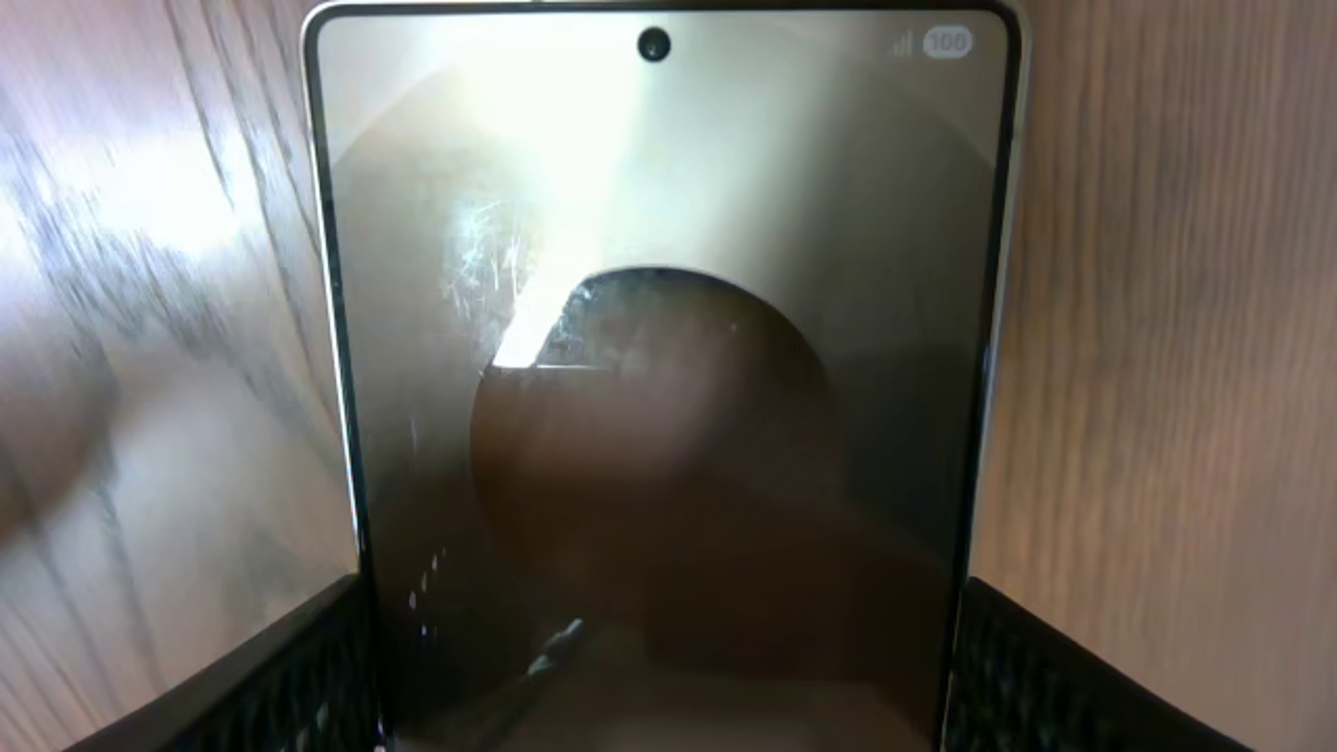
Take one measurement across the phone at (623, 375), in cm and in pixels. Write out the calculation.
Real size ≈ 8.2 cm
Endpoints: (338, 376), (988, 374)
Size in pixels = √((988 - 338)² + (376 - 374)²) = 650 px
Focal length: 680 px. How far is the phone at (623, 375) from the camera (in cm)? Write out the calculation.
Distance = focal length × real size / size in pixels = 680 × 8.2 / 650 = 8.6 cm
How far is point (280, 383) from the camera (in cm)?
18.6
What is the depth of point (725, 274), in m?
0.084
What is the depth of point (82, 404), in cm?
17.8
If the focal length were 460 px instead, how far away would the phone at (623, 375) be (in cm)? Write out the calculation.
Distance = focal length × real size / size in pixels = 460 × 8.2 / 650 = 5.8 cm
